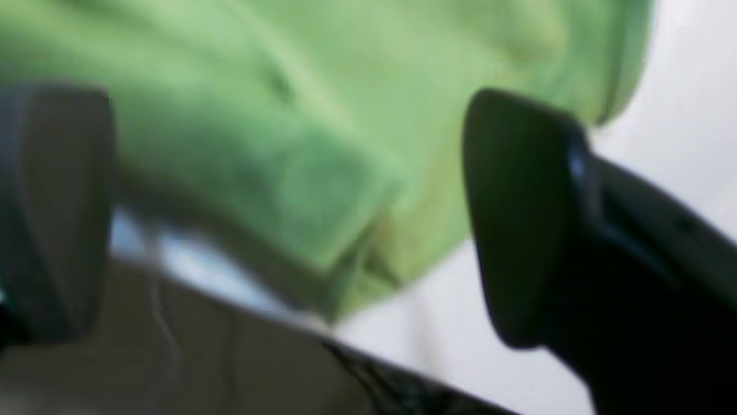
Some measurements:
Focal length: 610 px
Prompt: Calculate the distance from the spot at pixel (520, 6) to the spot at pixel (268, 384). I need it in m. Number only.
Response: 1.00

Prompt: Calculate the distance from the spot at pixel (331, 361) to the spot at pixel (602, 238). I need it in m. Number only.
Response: 1.09

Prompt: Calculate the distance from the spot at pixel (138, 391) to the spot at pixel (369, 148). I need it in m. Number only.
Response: 0.95

